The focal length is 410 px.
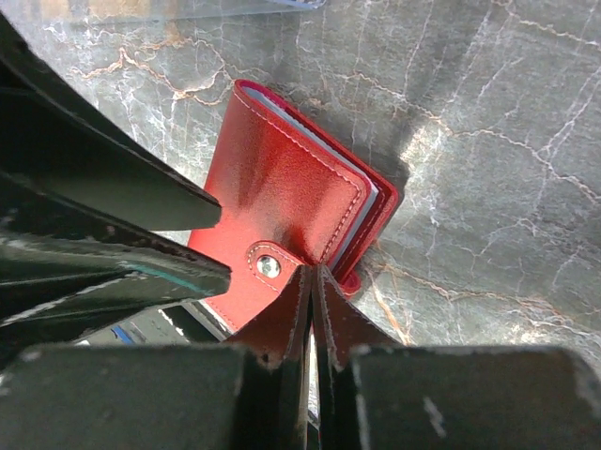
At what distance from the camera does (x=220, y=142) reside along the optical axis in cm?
17.4

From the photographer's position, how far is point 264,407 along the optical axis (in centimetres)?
4.6

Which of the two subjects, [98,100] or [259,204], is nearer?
[259,204]

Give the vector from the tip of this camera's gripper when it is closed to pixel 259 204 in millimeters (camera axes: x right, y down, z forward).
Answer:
(-21, -26, 18)

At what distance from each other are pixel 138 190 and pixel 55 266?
0.131 feet

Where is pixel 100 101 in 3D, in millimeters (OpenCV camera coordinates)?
(-121, -75, 249)

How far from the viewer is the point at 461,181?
12.9cm

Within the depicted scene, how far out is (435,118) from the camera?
129 mm

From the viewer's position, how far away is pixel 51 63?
0.273m

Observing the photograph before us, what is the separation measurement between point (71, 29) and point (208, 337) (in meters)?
0.204

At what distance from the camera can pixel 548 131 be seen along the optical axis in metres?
0.110

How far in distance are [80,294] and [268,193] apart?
7.5cm

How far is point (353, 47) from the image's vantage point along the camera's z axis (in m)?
0.139

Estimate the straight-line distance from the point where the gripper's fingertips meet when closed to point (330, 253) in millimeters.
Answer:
10

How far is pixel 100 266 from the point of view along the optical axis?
116 millimetres

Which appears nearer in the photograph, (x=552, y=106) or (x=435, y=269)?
(x=552, y=106)

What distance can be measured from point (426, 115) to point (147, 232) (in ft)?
0.308

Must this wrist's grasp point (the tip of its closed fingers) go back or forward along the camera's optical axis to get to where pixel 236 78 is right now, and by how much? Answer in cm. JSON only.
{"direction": "forward", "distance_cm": 2.7}

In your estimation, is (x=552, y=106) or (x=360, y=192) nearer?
(x=552, y=106)

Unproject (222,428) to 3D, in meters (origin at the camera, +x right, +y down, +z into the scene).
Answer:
(-0.006, 0.015, 0.030)

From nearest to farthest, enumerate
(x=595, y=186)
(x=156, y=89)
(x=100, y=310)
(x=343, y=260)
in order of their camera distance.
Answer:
(x=595, y=186)
(x=100, y=310)
(x=343, y=260)
(x=156, y=89)

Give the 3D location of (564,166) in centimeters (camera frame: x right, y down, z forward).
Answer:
(7.4, -1.6, 11.0)

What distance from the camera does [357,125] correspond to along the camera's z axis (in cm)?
14.6

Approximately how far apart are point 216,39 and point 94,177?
85 mm

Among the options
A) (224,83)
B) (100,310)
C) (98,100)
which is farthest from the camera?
(98,100)

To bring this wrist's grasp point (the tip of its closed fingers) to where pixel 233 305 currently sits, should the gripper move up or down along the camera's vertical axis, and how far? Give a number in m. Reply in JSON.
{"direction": "down", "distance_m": 0.020}

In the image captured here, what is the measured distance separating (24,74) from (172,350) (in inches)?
4.19
